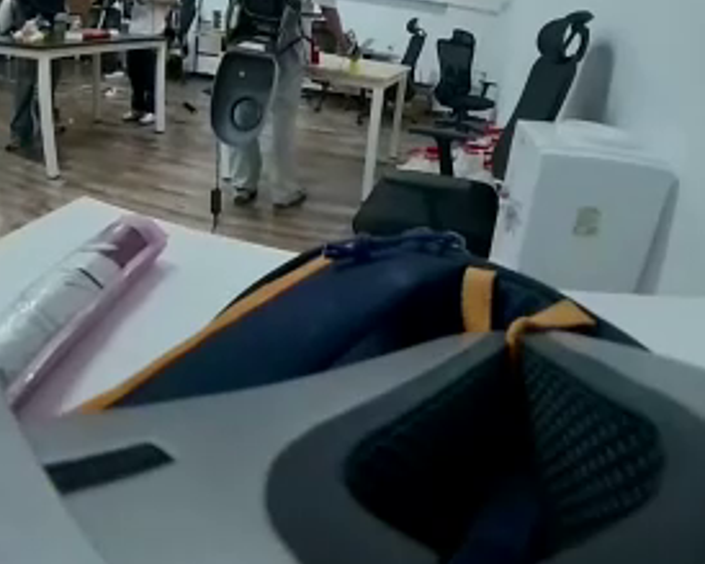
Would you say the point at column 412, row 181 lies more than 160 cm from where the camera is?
no
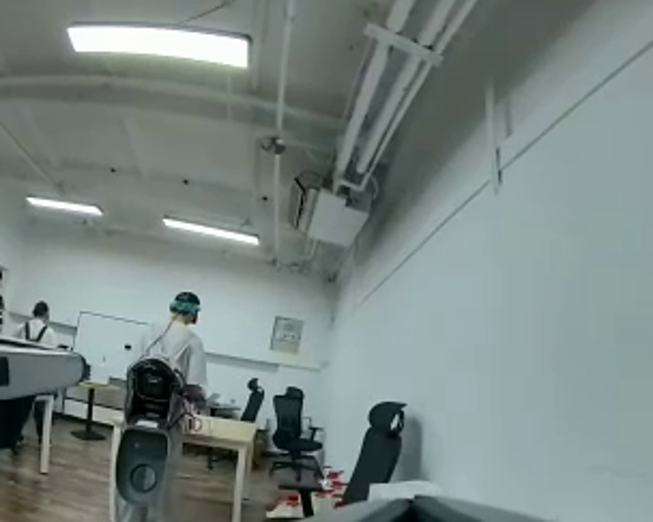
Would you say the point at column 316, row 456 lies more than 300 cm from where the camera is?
yes
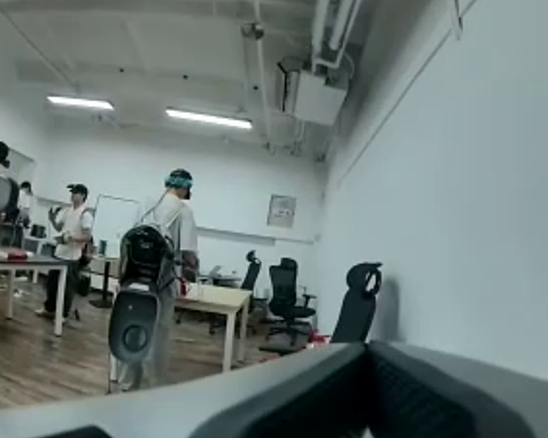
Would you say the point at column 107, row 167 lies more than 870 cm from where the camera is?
no
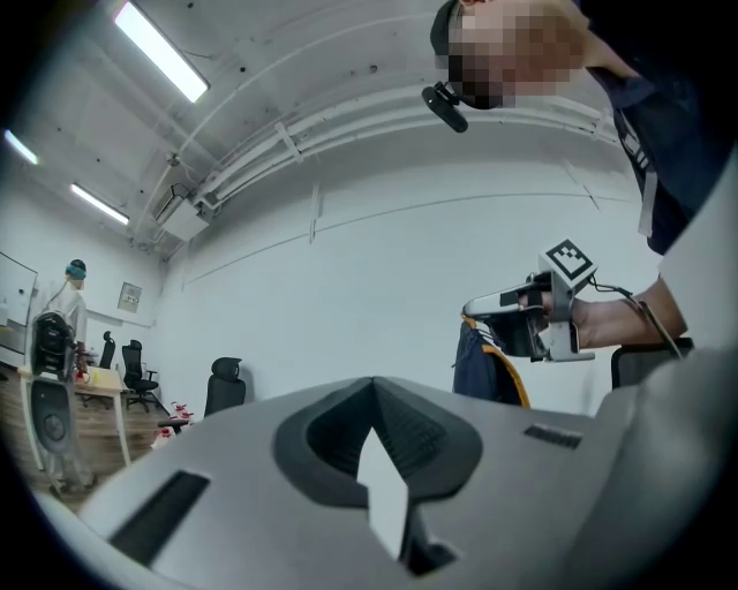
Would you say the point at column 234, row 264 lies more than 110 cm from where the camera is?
yes
